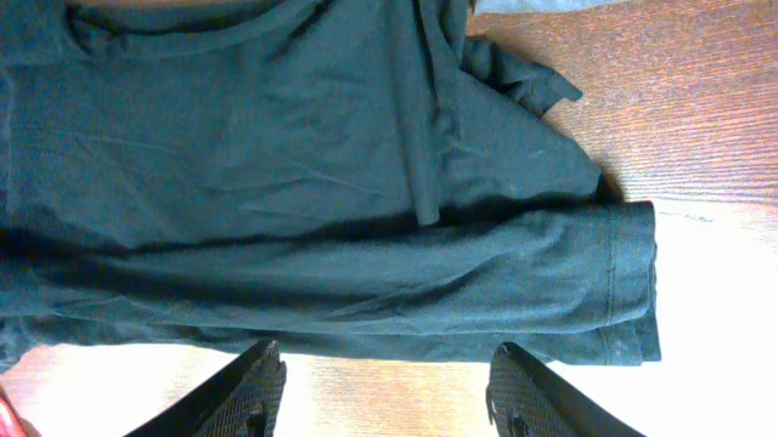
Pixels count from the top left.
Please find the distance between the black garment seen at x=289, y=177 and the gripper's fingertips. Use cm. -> Around 24.5cm to the black garment seen at x=289, y=177.
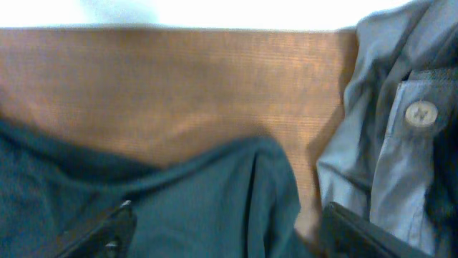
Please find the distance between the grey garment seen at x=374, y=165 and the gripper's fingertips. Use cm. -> Around 12.1cm to the grey garment seen at x=374, y=165.
